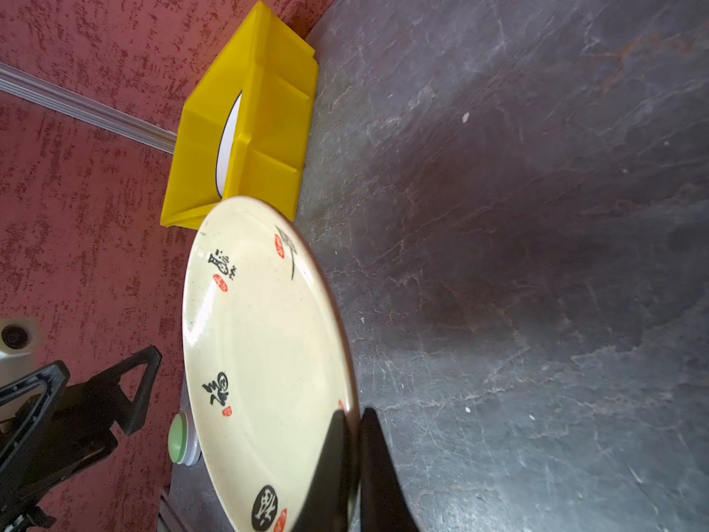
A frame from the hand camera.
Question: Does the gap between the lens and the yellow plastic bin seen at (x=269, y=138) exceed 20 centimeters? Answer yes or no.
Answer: Yes

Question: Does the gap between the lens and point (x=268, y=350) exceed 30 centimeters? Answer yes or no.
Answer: No

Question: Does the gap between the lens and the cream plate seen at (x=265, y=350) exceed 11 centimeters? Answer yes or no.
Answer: Yes

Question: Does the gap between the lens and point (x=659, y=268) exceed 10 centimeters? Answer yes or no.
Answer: Yes

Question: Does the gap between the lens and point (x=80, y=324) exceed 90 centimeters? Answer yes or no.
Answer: No

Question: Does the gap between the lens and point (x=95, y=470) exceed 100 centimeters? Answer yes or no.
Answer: No

